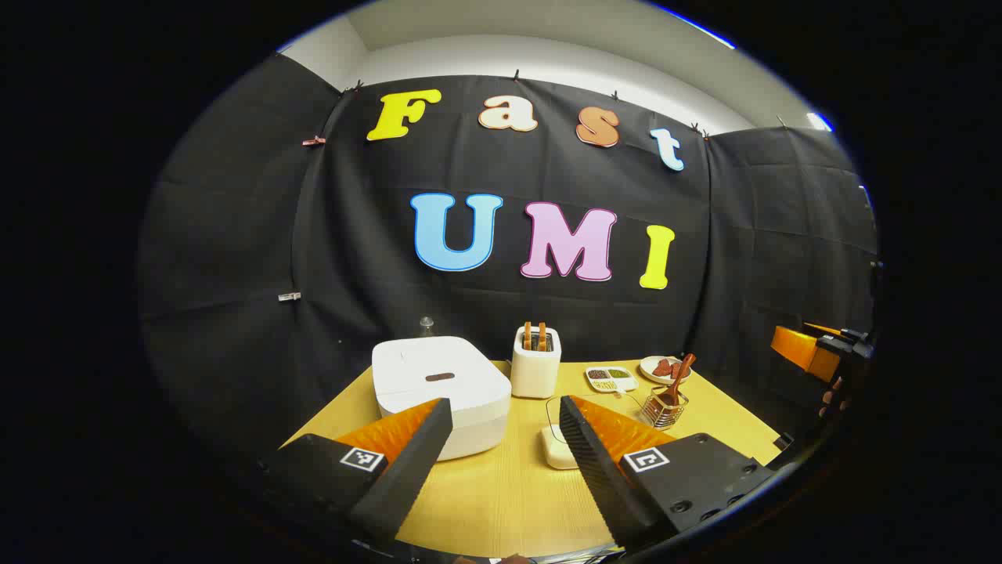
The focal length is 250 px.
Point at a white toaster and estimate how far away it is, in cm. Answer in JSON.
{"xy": [536, 362], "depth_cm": 59.2}
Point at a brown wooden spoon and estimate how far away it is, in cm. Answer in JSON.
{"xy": [678, 377], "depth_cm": 46.5}
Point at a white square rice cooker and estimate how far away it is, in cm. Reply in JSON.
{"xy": [438, 388], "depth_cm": 34.7}
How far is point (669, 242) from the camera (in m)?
0.878
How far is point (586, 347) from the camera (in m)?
0.898
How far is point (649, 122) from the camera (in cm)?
79.4
